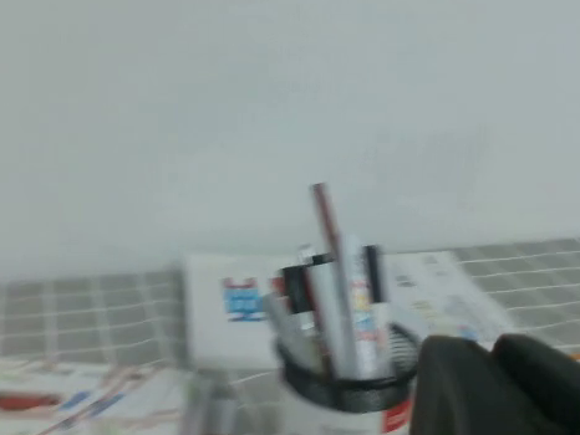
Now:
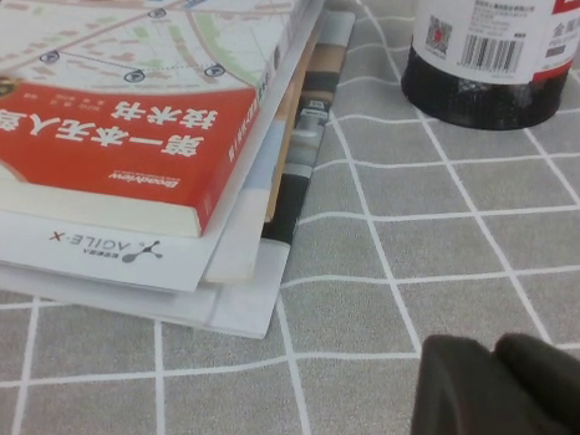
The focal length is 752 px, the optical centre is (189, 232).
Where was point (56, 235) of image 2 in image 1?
out of view
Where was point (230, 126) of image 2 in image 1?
out of view
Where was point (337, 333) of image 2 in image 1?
out of view
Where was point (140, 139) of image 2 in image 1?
out of view
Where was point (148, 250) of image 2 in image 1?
out of view
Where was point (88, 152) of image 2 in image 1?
out of view
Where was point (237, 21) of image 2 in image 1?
[135, 431]
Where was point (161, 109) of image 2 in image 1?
out of view
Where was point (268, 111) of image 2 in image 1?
out of view
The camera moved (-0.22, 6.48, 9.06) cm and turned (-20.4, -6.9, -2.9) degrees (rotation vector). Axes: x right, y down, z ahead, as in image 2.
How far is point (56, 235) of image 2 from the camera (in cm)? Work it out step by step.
In image 1: out of view, so can't triangulate
Depth by eye ≈ 30.7 cm
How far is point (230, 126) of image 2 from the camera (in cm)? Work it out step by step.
In image 1: out of view, so can't triangulate
Depth by eye ≈ 33.3 cm
